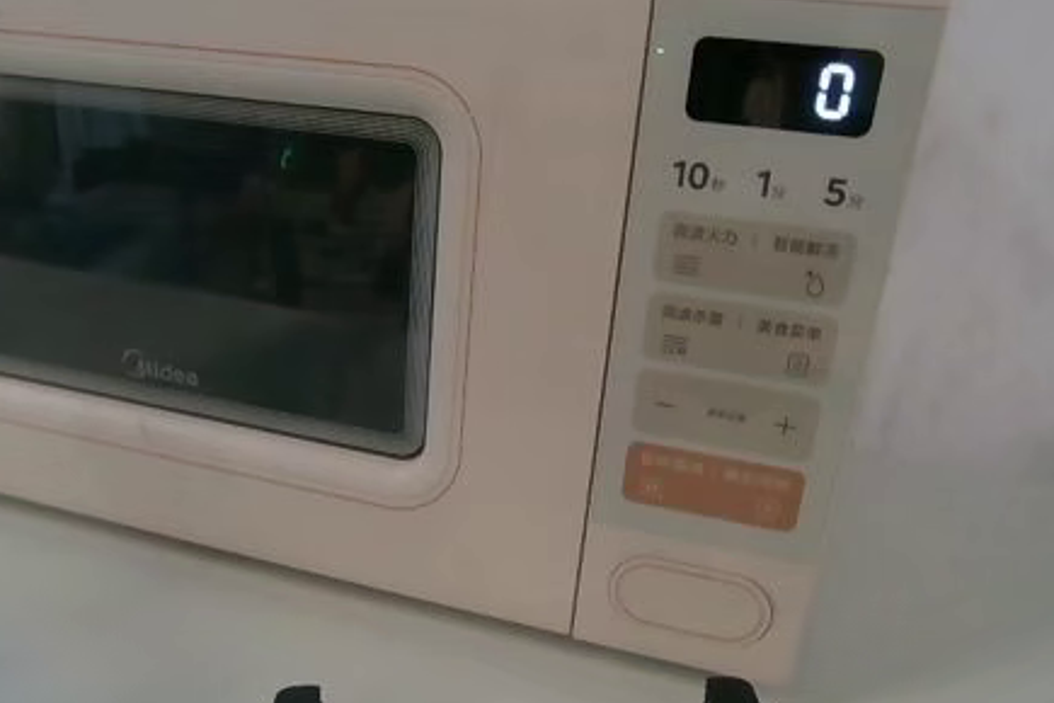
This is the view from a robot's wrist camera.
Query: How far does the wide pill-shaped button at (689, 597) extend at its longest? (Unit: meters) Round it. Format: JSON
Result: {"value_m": 0.06}
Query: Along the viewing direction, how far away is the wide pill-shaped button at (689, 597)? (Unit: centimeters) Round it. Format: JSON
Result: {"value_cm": 34}
